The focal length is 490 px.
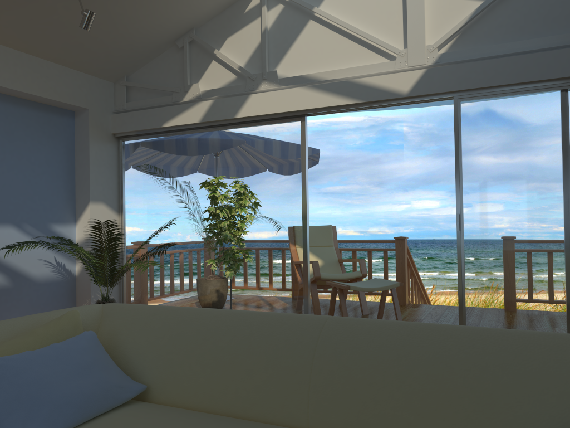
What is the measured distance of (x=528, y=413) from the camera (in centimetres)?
137

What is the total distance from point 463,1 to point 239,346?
10.9 feet

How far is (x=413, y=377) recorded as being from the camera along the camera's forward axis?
1531 millimetres

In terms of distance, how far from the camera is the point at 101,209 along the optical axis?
5109mm

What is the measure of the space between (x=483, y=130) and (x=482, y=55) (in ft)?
1.86

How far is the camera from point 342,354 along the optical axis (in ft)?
5.45

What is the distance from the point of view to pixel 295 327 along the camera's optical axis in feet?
5.94

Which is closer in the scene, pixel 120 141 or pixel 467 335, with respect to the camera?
pixel 467 335

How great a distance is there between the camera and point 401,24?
4058 mm

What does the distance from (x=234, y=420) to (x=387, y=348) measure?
0.58 metres

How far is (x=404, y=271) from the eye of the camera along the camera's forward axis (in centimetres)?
596

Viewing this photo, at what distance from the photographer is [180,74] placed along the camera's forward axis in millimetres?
5008

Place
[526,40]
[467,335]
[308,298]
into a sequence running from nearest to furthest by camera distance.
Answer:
[467,335]
[526,40]
[308,298]

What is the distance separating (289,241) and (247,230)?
0.45m

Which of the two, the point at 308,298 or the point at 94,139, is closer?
the point at 308,298

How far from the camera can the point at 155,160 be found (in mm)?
5165

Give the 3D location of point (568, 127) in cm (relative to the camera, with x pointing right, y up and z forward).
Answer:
(202, 62, 351)

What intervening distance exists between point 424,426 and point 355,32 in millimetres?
3453

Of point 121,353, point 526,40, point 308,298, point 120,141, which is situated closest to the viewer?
point 121,353

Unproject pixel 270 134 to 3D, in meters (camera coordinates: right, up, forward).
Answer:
(-0.14, 0.74, 4.59)

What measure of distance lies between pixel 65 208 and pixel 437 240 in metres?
7.54

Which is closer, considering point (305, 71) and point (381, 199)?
point (305, 71)

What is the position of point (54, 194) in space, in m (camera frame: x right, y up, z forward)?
(-2.26, 0.19, 4.84)
